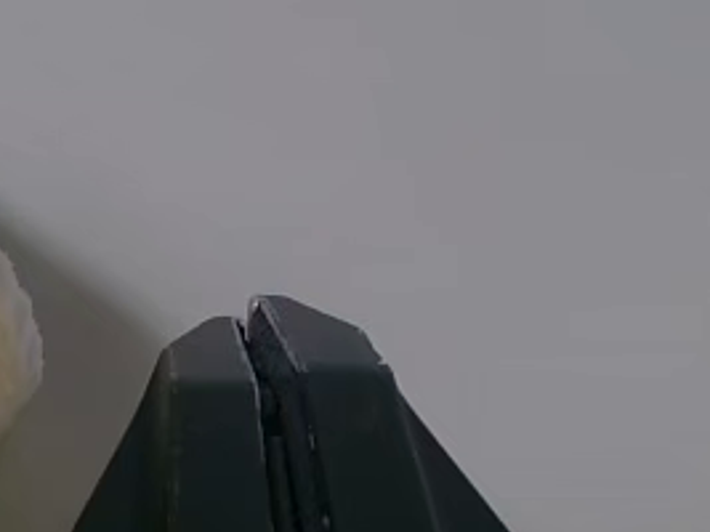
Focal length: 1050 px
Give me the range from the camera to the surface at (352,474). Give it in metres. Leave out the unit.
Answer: 0.068
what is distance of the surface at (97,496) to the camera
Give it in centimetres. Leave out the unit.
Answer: 6.8
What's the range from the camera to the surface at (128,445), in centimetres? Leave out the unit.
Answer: 7.3
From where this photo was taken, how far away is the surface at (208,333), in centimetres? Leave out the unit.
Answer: 8.6
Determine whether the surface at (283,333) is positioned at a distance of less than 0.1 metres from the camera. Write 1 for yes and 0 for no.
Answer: 1
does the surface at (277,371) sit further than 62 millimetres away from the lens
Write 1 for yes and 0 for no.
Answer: 1
